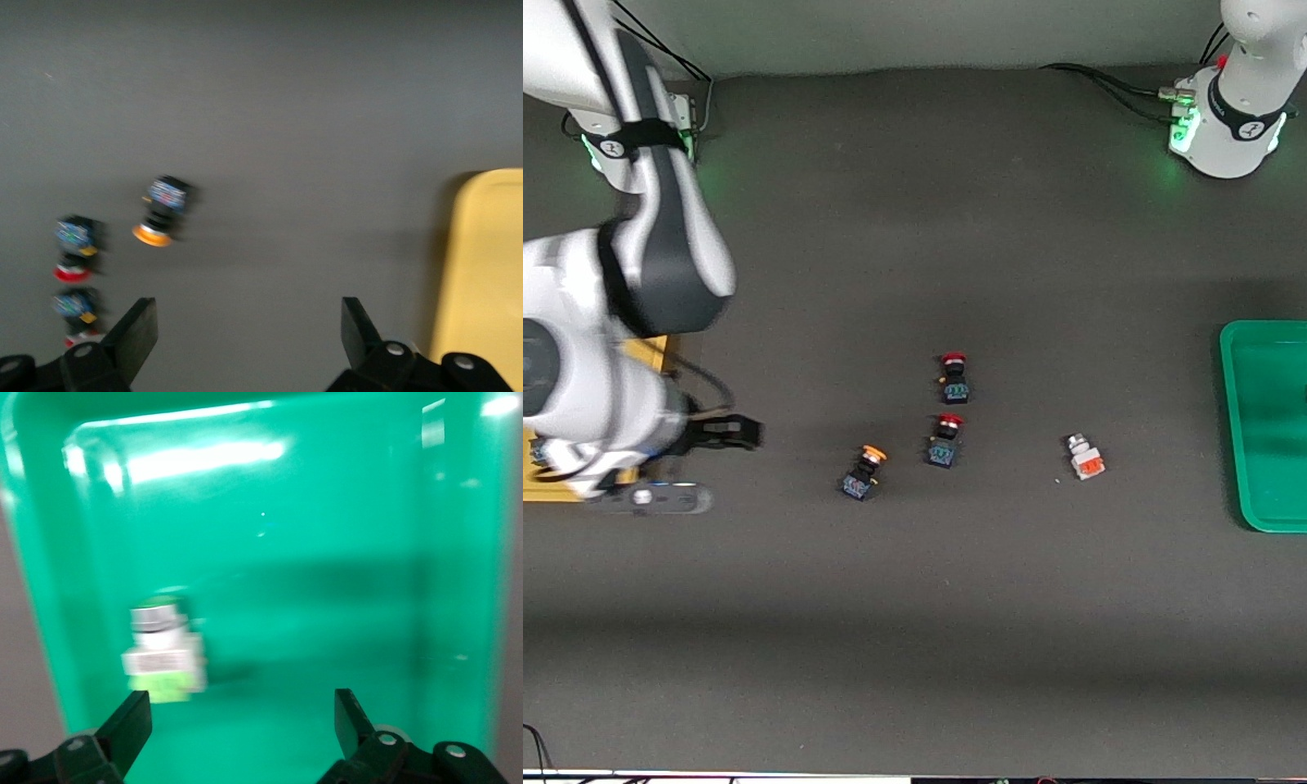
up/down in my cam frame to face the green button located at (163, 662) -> up
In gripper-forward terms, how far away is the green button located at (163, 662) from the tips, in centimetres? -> roughly 2.9 centimeters
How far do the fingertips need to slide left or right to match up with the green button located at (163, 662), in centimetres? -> 5.1 centimeters to the left
